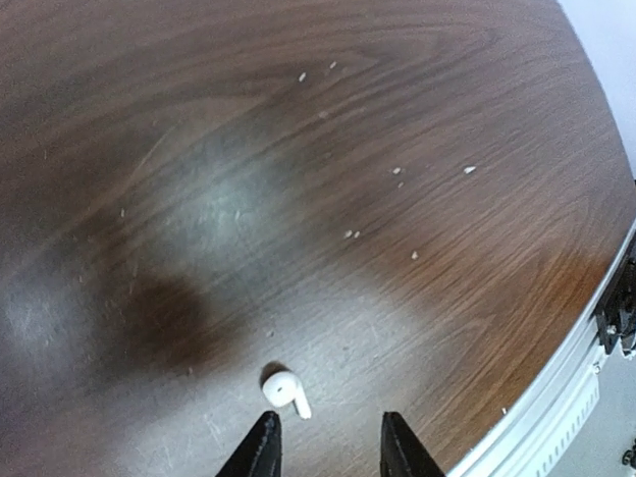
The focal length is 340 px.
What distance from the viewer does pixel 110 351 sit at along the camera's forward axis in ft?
0.434

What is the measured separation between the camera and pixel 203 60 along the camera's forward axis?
15.7 centimetres

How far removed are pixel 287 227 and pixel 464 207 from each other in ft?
0.387

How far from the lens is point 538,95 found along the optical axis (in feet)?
0.851

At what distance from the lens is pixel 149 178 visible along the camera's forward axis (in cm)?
14.5

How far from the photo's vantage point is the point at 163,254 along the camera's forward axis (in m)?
0.145

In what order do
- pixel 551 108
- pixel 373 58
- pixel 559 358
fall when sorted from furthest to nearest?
pixel 551 108, pixel 559 358, pixel 373 58

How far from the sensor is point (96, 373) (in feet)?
0.421

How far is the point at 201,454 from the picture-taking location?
141 mm

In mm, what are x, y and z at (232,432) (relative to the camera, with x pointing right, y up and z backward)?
(-43, -96, -148)

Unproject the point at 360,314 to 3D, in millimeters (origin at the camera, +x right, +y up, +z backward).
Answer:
(22, -40, -177)

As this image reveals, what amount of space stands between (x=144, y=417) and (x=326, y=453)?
0.099 m

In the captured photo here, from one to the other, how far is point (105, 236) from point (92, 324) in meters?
0.041

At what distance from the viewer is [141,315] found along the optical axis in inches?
5.48

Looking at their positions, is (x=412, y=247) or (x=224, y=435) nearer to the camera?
(x=224, y=435)

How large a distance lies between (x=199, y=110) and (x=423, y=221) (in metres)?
0.138

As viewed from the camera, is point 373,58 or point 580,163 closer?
point 373,58

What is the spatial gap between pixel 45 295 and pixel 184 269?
71 millimetres

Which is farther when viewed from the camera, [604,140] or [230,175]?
[604,140]

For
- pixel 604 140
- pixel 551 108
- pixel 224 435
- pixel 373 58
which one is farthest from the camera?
pixel 604 140

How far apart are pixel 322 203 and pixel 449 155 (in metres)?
0.097

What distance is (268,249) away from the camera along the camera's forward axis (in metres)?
0.163

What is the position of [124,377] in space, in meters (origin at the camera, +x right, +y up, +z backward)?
(-0.090, -0.064, -0.133)
